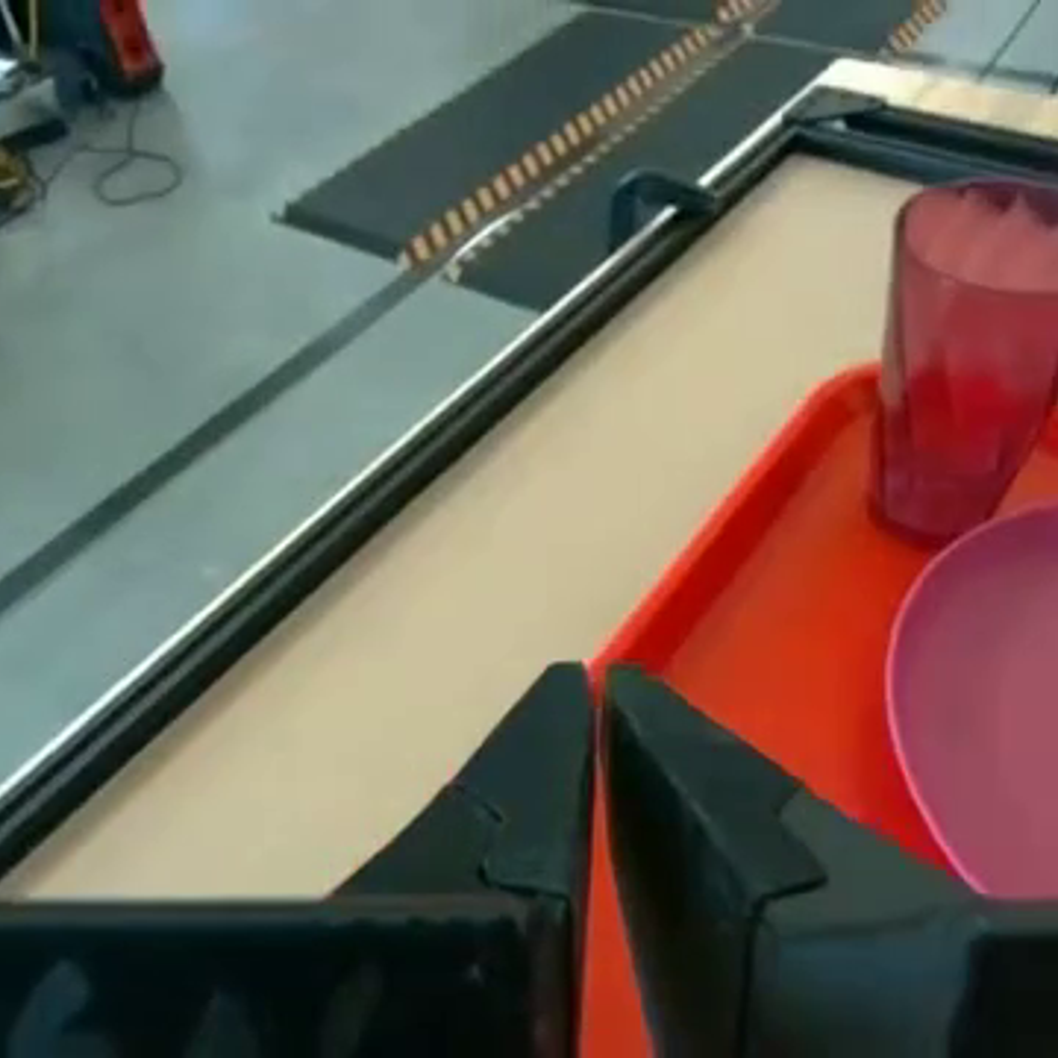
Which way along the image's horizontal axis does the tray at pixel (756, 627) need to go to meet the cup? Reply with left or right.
Right.
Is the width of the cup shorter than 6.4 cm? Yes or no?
No.
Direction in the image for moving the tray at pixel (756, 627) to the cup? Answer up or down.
Up.
